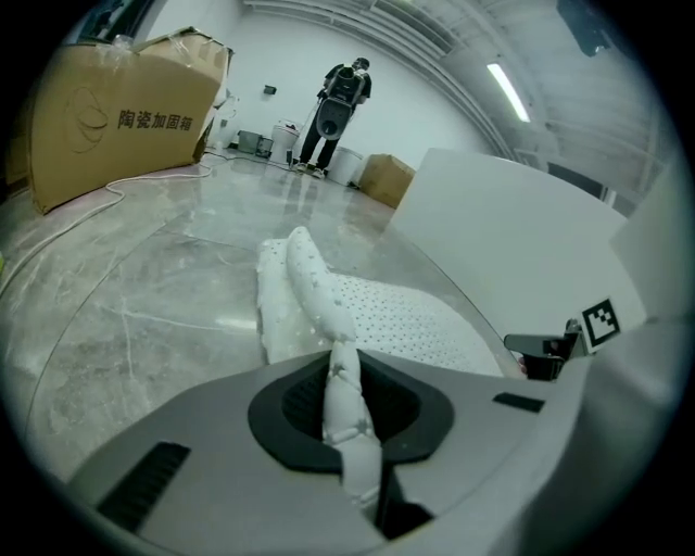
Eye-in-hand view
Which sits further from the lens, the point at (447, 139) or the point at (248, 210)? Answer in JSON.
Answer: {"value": "point at (447, 139)"}
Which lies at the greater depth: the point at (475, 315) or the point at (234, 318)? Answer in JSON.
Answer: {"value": "point at (475, 315)"}
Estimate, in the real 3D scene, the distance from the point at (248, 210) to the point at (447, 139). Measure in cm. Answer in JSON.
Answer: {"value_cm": 392.9}
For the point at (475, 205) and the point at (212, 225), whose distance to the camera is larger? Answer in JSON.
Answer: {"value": "point at (475, 205)"}
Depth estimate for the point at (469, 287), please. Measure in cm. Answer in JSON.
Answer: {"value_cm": 54.8}
